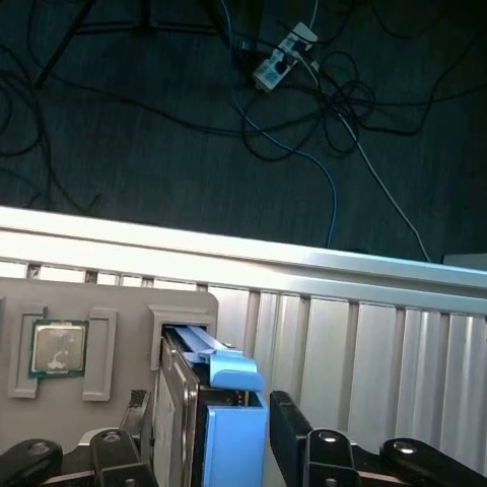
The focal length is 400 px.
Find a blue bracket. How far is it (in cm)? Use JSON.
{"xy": [233, 370], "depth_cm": 13.5}
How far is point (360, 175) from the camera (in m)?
1.21
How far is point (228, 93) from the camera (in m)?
1.17
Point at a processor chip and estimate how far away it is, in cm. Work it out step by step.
Pixel: (57, 340)
Edge pixels: (56, 376), (60, 320)
Span in pixels = sqrt((60 - 56)**2 + (376 - 320)**2) = 56 px
True span ~ 3.7 cm
Distance = focal length * true span / span in pixels = 400 * 3.7 / 56 = 26.4 cm
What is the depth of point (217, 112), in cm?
116.4
